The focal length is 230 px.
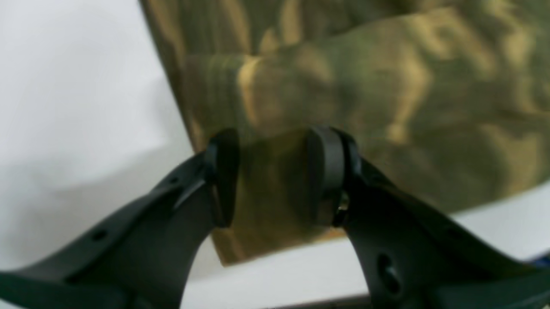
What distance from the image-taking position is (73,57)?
0.158 metres

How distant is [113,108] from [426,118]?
199 millimetres

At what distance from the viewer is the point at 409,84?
12.9 cm

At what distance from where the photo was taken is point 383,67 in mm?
128

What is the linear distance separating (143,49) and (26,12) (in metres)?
0.096

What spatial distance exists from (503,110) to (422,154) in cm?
5.6

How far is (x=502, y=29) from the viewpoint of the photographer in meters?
0.122

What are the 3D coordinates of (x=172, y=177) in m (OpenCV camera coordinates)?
(-0.039, 0.007, 0.085)

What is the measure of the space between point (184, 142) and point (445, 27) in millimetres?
168

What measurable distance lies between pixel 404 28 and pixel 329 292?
16.8cm

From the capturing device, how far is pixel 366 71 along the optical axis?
12.9 cm

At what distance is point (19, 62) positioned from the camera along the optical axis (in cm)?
16.6

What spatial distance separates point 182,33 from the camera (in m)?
0.141

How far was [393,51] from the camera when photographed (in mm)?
128

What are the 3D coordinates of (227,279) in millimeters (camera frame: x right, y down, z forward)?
(-38, 89, 170)

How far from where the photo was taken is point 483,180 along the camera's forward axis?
0.132m

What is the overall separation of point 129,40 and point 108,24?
1.8 cm

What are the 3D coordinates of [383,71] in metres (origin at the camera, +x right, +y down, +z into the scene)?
(0.057, -0.048, 0.129)
